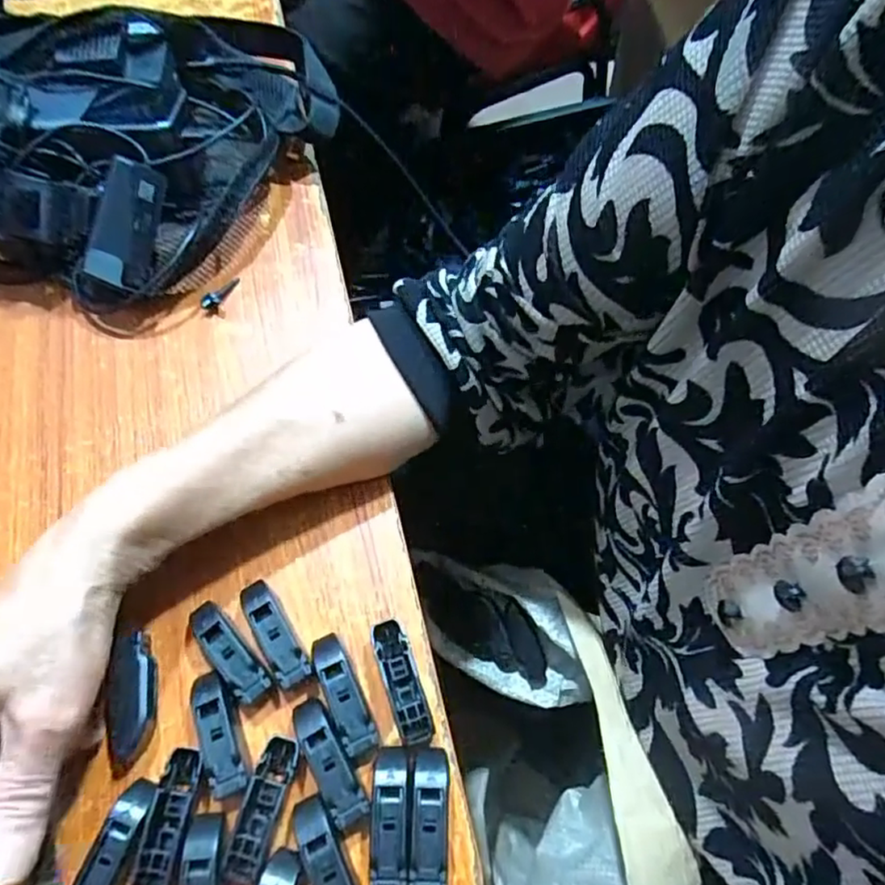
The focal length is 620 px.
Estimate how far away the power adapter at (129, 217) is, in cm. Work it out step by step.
Edge pixels: (144, 164), (110, 287)
Real size: about 7.6 cm
Size in pixels = sqrt((144 - 110)^2 + (287 - 164)^2) = 128 px
Distance from the camera = focal length * real size / size in pixels = 620 * 7.6 / 128 = 36.8 cm
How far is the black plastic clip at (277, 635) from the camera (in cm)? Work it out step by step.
Edge pixels: (249, 585), (299, 684)
Real size: about 5.5 cm
Size in pixels = sqrt((299 - 249)^2 + (684 - 585)^2) = 111 px
Distance from the camera = focal length * real size / size in pixels = 620 * 5.5 / 111 = 30.7 cm
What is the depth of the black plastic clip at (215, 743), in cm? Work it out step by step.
Edge pixels: (204, 674), (231, 796)
Real size: about 5.8 cm
Size in pixels = sqrt((231 - 204)^2 + (796 - 674)^2) = 125 px
Distance from the camera = focal length * real size / size in pixels = 620 * 5.8 / 125 = 28.8 cm
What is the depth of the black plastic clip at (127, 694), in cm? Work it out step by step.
Edge pixels: (131, 630), (130, 768)
Real size: about 6.6 cm
Size in pixels = sqrt((131 - 130)^2 + (768 - 630)^2) = 138 px
Distance from the camera = focal length * real size / size in pixels = 620 * 6.6 / 138 = 29.7 cm
